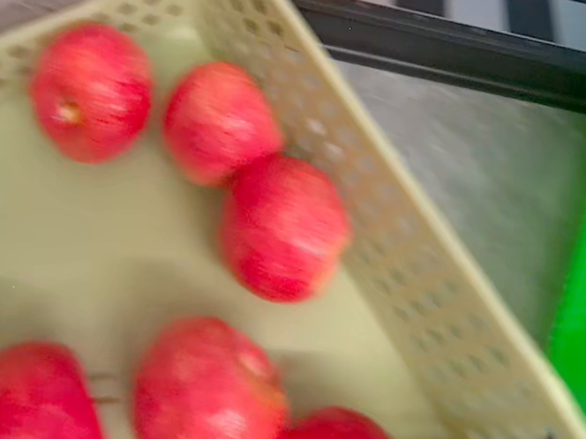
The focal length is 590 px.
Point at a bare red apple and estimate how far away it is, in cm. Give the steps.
Position in the image: (92, 86)
Edge pixels: (50, 45), (136, 138)
Size in pixels = sqrt((136 - 50)^2 + (138 - 45)^2) = 127 px
True size ≈ 5.8 cm
Depth = focal length * true size / size in pixels = 590 * 5.8 / 127 = 26.9 cm
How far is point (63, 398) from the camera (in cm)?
22.0
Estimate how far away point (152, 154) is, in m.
0.32
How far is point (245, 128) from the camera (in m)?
0.28
